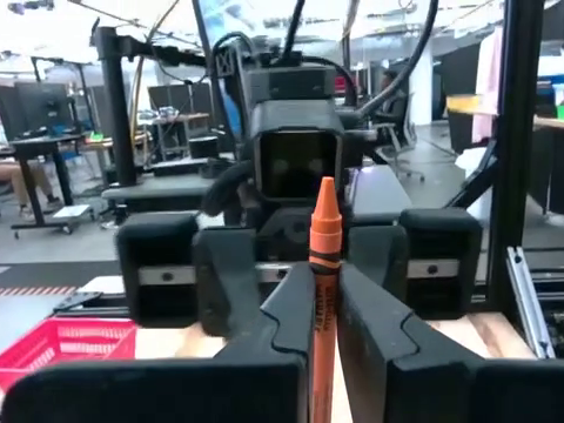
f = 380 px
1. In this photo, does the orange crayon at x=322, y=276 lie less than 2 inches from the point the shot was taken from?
no
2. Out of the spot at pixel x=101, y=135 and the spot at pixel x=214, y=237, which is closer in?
the spot at pixel x=214, y=237
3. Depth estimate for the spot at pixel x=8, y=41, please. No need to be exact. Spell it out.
one hundred seventy-five inches
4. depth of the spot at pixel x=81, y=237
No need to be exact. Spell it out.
one hundred forty-eight inches
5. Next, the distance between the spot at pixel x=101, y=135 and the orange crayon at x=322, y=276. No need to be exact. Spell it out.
two hundred three inches
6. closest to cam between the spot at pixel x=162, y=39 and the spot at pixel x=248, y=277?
the spot at pixel x=248, y=277
